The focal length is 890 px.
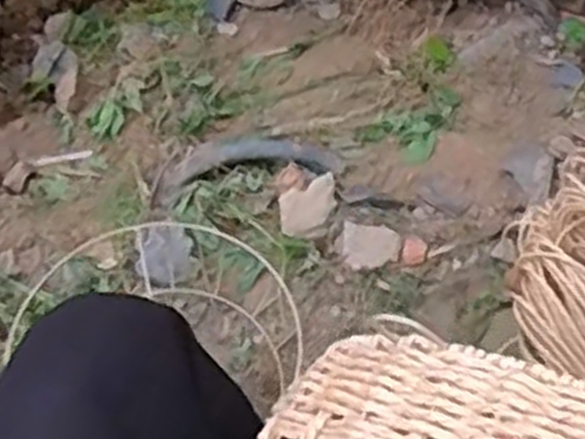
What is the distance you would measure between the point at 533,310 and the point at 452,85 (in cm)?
44.6

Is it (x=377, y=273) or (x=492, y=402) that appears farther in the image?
(x=377, y=273)

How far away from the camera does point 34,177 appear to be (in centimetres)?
123.3

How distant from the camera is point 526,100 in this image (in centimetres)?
121.2

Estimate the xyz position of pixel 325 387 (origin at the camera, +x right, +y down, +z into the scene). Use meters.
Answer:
(0.017, 0.080, 0.433)

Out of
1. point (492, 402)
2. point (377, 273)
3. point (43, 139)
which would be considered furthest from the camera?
point (43, 139)

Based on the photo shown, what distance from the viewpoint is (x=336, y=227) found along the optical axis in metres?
1.080

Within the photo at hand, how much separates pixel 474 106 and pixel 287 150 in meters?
0.272

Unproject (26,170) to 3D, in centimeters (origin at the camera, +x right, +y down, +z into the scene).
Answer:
(-36.0, -6.8, 124.1)

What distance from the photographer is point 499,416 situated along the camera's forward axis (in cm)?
36.0

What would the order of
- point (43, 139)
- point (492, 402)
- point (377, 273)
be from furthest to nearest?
point (43, 139) > point (377, 273) > point (492, 402)

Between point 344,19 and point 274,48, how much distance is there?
0.114 m

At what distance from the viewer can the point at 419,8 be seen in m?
1.282

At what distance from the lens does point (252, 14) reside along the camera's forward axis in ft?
4.470

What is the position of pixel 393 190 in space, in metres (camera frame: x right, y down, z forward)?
(0.131, -0.038, 1.131)

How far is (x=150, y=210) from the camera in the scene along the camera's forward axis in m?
1.141

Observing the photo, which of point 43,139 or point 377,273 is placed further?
point 43,139

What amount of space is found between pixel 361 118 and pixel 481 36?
22.8 centimetres

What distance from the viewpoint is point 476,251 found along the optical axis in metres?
1.061

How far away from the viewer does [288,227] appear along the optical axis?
3.624ft

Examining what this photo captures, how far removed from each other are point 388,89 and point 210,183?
0.968 feet

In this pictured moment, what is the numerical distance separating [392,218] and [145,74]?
0.455 metres
